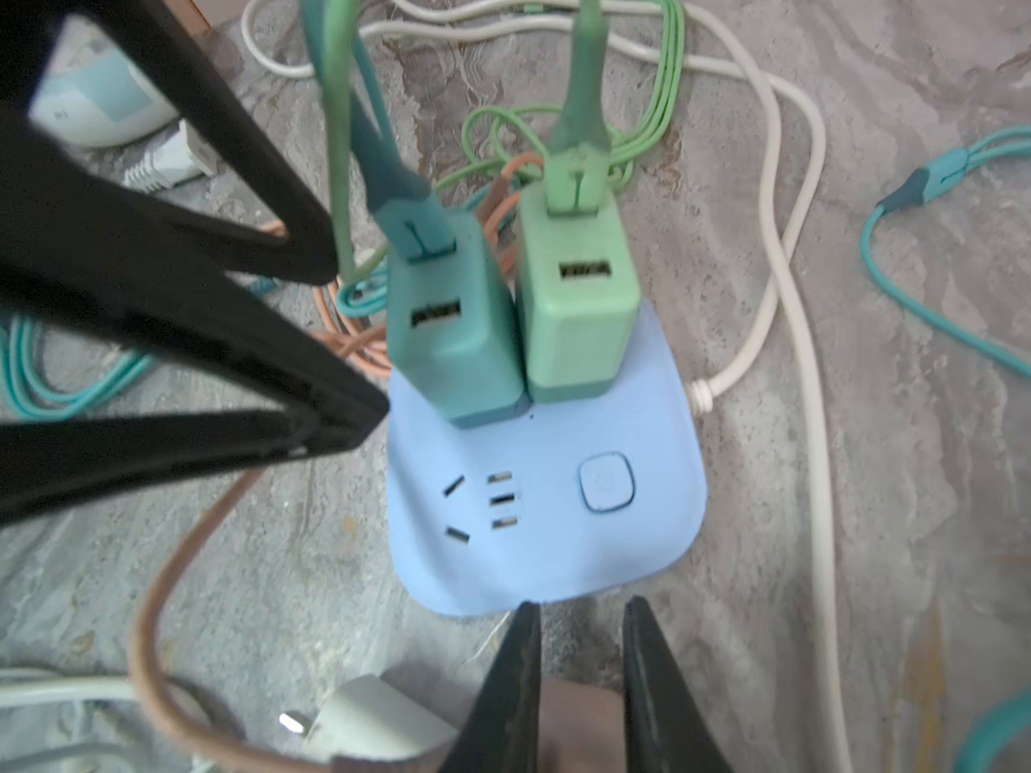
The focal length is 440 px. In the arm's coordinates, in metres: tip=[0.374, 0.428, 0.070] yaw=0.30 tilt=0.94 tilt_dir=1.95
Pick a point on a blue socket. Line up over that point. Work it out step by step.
Blue socket: at (546, 528)
Spot straight below the gripper: (586, 617)
Error right in the picture ≈ -0.009 m
Error up in the picture ≈ 0.022 m
Picture right, in the arm's axes = (cos(yaw), sin(yaw)) = (cos(0.30), sin(0.30)) = (0.955, 0.296)
Picture up, in the arm's axes = (-sin(yaw), cos(yaw)) = (-0.296, 0.955)
Move = error right × picture right + error up × picture up = -0.009 × (0.955, 0.296) + 0.022 × (-0.296, 0.955) = (-0.015, 0.018) m
Target = tip + move = (0.374, 0.428) + (-0.015, 0.018) = (0.359, 0.446) m
Distance to move = √((-0.015)² + 0.018²) = 0.023 m
Lined up before the move (within 0.02 m)? 0.023 ≥ 0.02, so no
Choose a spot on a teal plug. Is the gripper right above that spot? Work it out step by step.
Teal plug: at (453, 345)
Spot straight below the gripper: (586, 617)
Error right in the picture ≈ -0.024 m
Error up in the picture ≈ 0.052 m
Picture right, in the arm's axes = (cos(yaw), sin(yaw)) = (cos(0.30), sin(0.30)) = (0.955, 0.296)
Picture up, in the arm's axes = (-sin(yaw), cos(yaw)) = (-0.296, 0.955)
Move = error right × picture right + error up × picture up = -0.024 × (0.955, 0.296) + 0.052 × (-0.296, 0.955) = (-0.038, 0.043) m
Target = tip + move = (0.374, 0.428) + (-0.038, 0.043) = (0.336, 0.471) m
Distance to move = √((-0.038)² + 0.043²) = 0.057 m
Lined up (within 0.02 m)? 0.057 ≥ 0.02, so no
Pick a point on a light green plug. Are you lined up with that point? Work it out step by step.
Light green plug: at (577, 313)
Spot straight below the gripper: (586, 617)
Error right in the picture ≈ 0.005 m (measured parallel to the ground, though from here the point appears left of the landing spot)
Error up in the picture ≈ 0.058 m
Picture right, in the arm's axes = (cos(yaw), sin(yaw)) = (cos(0.30), sin(0.30)) = (0.955, 0.296)
Picture up, in the arm's axes = (-sin(yaw), cos(yaw)) = (-0.296, 0.955)
Move = error right × picture right + error up × picture up = 0.005 × (0.955, 0.296) + 0.058 × (-0.296, 0.955) = (-0.012, 0.057) m
Target = tip + move = (0.374, 0.428) + (-0.012, 0.057) = (0.362, 0.485) m
Distance to move = √((-0.012)² + 0.057²) = 0.058 m
Lined up (within 0.02 m)? 0.058 ≥ 0.02, so no
